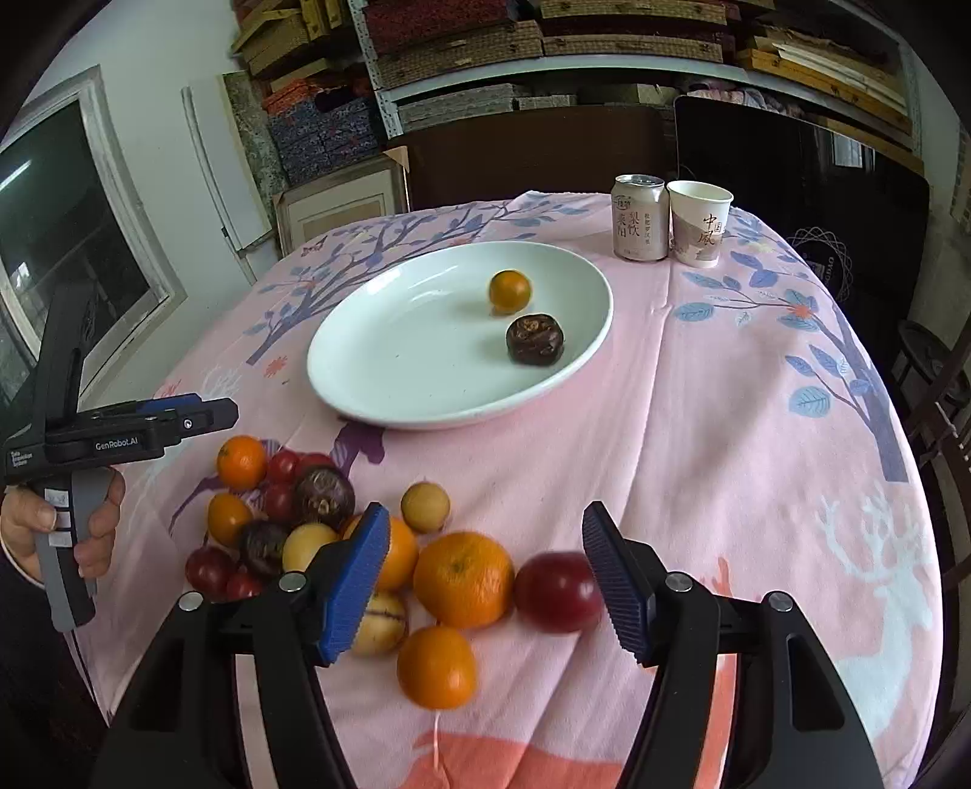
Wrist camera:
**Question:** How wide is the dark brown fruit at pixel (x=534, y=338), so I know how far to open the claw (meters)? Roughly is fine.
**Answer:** 0.04

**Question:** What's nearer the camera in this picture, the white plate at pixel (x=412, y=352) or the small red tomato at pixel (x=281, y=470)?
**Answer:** small red tomato

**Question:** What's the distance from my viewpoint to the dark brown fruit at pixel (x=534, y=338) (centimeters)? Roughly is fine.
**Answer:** 26

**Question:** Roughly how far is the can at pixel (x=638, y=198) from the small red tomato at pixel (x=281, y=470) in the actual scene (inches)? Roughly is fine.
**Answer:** 16

